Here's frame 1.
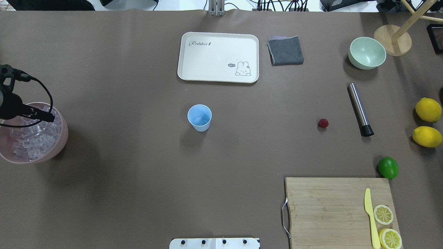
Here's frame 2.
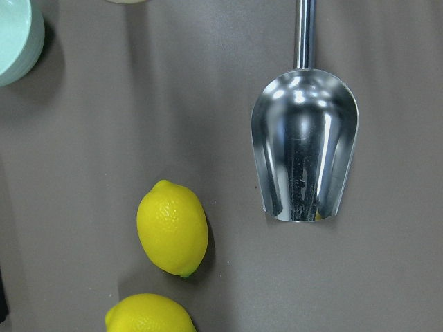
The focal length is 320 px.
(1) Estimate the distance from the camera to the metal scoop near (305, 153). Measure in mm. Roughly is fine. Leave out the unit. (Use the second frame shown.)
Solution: 300
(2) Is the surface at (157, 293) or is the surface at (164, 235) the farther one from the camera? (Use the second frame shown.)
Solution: surface at (157, 293)
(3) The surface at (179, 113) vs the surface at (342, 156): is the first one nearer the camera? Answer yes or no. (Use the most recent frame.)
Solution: no
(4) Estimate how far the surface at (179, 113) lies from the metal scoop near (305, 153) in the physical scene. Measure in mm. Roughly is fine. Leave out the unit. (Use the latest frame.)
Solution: 140
